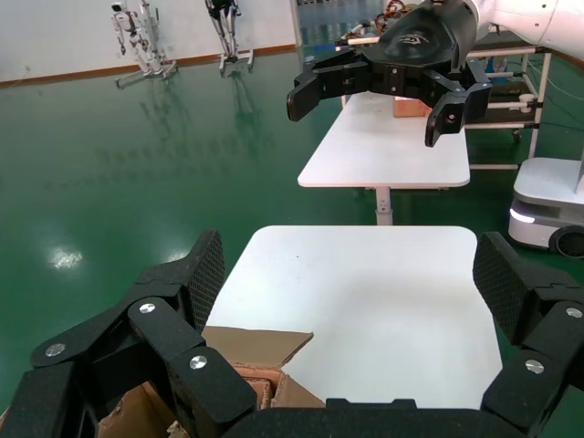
Q: Depth reading at the spot at pixel (414,109)?
A: roughly 145.9 centimeters
Q: I'd like the distance from the camera to the spot at pixel (422,76).
A: roughly 29.5 centimeters
Q: Which is the closer of the two, the spot at pixel (72,303) or the spot at pixel (264,340)?
A: the spot at pixel (264,340)
Q: Let me know the depth of the spot at pixel (10,361).
A: roughly 148.4 centimeters
